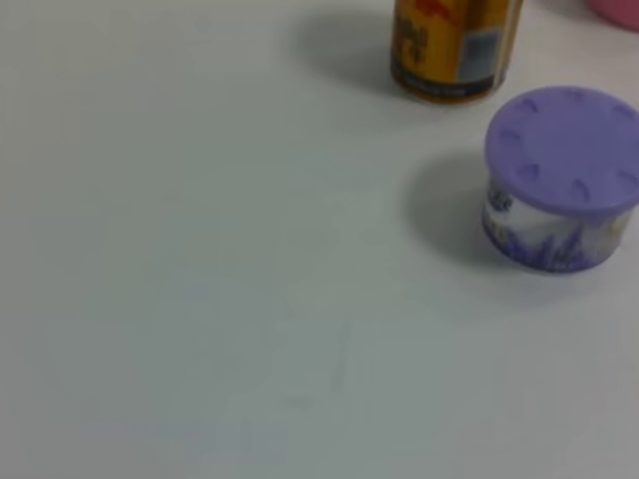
Q: distance between the point at <418, 150> and the gold drink can at <462, 2>? No need to be exact. Answer: ~8 cm
Q: distance between the purple-lidded tub at <573, 176> and the point at <417, 84>? No need to be exact. Answer: ~13 cm
Q: distance between the point at <309, 449> and the point at <131, 386>? No need to be exact. Answer: ~8 cm
Q: distance between the point at <194, 334> and the point at <133, 428>? No need to be exact. Answer: ~5 cm
Give me the range from the camera to the purple-lidded tub at <573, 176>. No need to be exact. Answer: ~44 cm
Can you tell how far the gold drink can at <462, 2> is from the camera? No need to be exact. Answer: ~49 cm
Distance of the point at <133, 428> from camera < 20 cm? Answer: No
